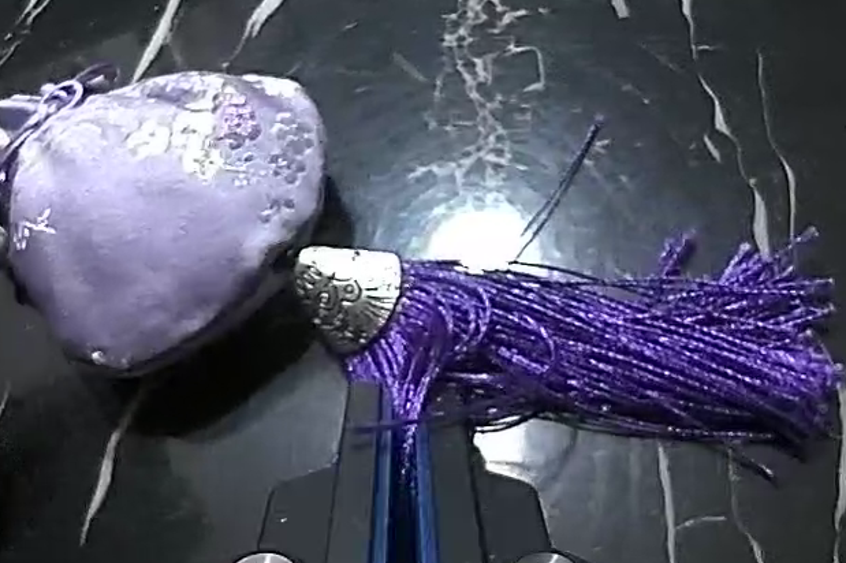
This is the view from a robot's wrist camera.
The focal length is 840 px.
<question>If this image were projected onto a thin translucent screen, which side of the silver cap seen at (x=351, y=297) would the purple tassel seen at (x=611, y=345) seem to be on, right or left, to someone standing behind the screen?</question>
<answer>left</answer>
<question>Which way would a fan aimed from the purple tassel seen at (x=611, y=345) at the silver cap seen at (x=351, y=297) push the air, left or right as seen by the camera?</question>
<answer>left</answer>
